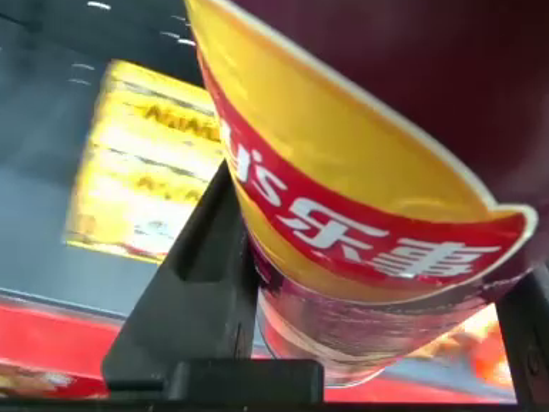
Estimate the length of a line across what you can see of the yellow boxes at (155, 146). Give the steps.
Actual size ≈ 15.9 cm
Endpoints: (125, 257), (175, 78)
Apparent size = √((175 − 125)² + (257 − 78)²) = 186 px
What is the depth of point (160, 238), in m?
0.371
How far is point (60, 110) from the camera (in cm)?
48.4
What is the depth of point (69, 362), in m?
0.321
